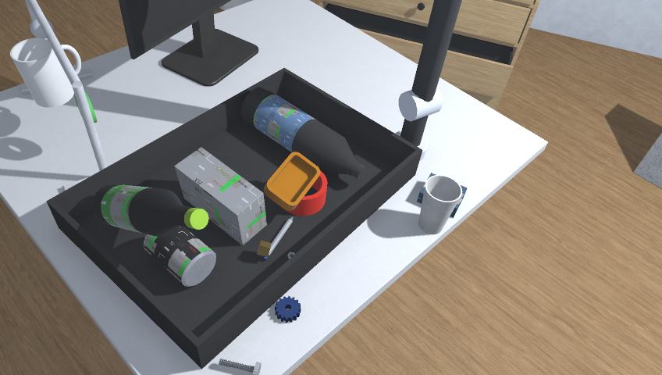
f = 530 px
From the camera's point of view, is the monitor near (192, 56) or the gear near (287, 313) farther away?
monitor
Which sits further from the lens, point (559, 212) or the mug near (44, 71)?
point (559, 212)
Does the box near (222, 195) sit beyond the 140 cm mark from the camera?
nope
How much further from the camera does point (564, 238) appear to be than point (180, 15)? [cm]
80.9
